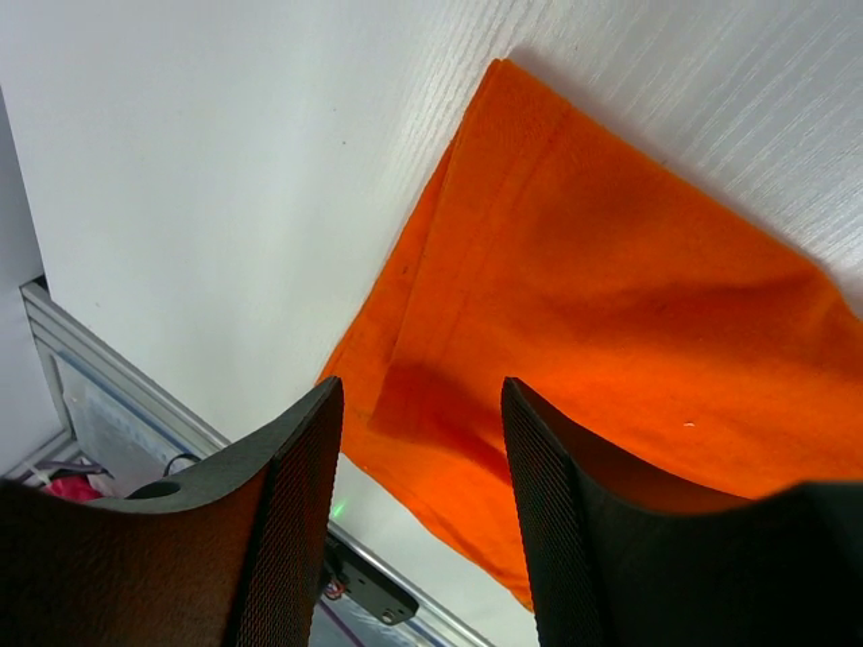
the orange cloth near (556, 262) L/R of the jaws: Right.
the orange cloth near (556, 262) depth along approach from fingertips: 47 mm.
